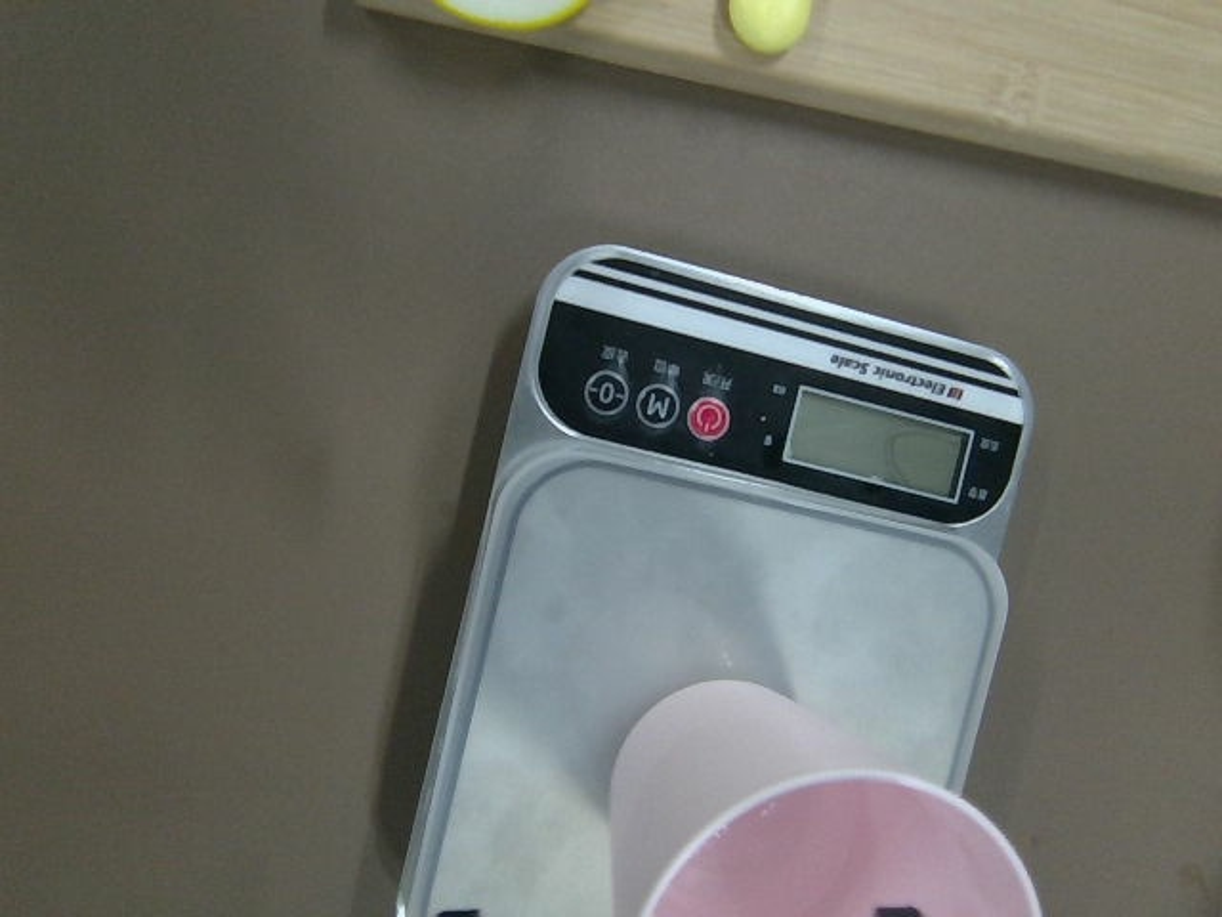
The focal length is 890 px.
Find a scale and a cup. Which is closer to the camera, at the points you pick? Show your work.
Scale: pixel (757, 478), depth ≈ 24.3 cm
Cup: pixel (736, 793), depth ≈ 15.8 cm
Compare the depths: 15.8 < 24.3
Closer to the camera: cup
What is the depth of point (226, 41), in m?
0.237
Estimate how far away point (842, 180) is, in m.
0.265
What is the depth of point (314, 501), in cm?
25.1
